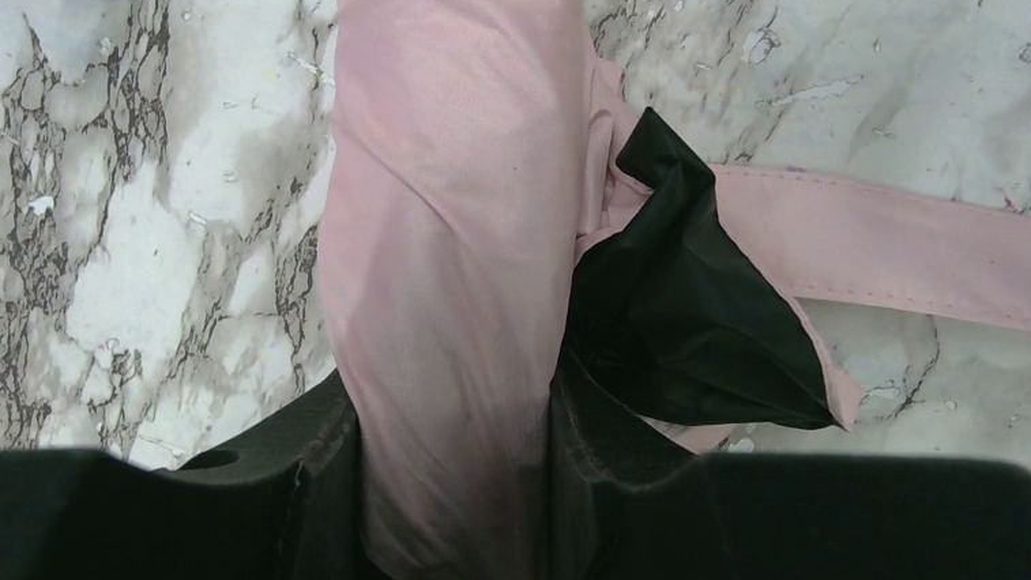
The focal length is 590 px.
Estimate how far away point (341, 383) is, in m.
0.107
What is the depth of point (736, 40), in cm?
14.2
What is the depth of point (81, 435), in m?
0.194
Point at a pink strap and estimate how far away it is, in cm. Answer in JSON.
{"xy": [857, 244], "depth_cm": 13.4}
